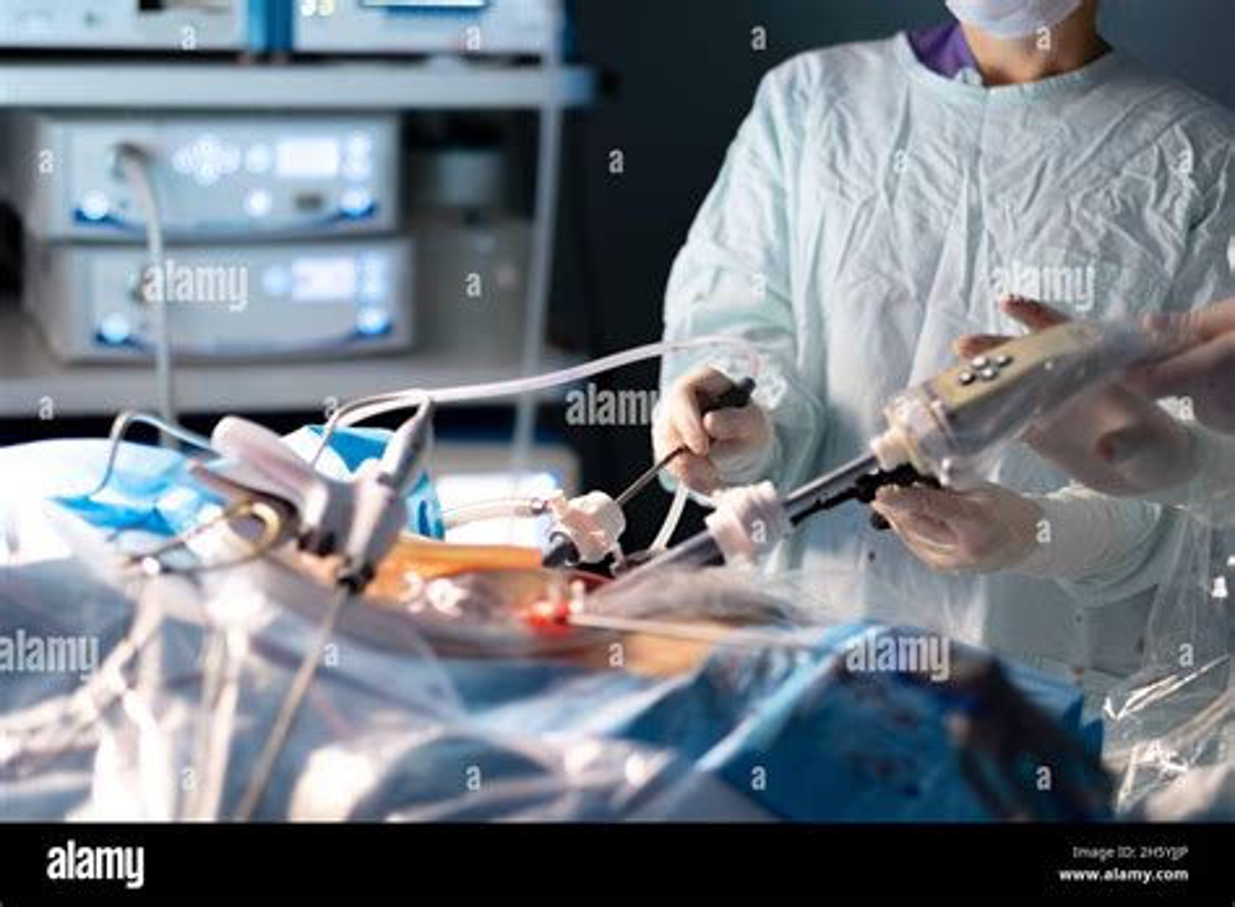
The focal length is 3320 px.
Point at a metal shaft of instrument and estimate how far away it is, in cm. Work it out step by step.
Pixel: (829, 488)
Endpoints: (788, 512), (876, 460)
Size in the image = √((876 − 788)² + (512 − 460)²) = 102 px
True size ≈ 8.0 cm
Distance from the camera = focal length × true size / size in the image = 3320 × 8.0 / 102 = 260.4 cm
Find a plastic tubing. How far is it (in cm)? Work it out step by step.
Pixel: (522, 387)
Endpoints: (329, 423), (751, 345)
Size in the image = √((751 − 329)² + (423 − 345)²) = 429 px
True size ≈ 35.1 cm
Distance from the camera = focal length × true size / size in the image = 3320 × 35.1 / 429 = 271.6 cm
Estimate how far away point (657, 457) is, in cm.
275.1
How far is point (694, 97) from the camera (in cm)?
274.9
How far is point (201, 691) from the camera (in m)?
2.497
